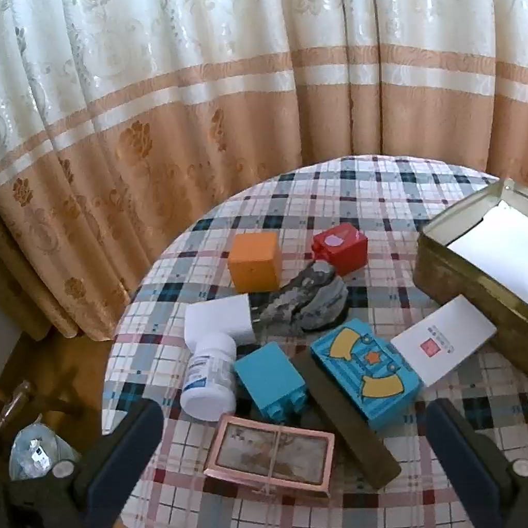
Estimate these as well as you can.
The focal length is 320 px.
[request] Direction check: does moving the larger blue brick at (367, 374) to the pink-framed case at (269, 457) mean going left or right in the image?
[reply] left
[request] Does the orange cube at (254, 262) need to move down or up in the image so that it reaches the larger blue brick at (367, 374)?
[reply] down
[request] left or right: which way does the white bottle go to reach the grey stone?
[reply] right
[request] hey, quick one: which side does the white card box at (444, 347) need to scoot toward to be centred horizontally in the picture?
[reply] left
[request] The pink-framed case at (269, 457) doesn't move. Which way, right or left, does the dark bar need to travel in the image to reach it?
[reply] left
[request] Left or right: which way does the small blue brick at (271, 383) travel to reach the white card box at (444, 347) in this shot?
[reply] right
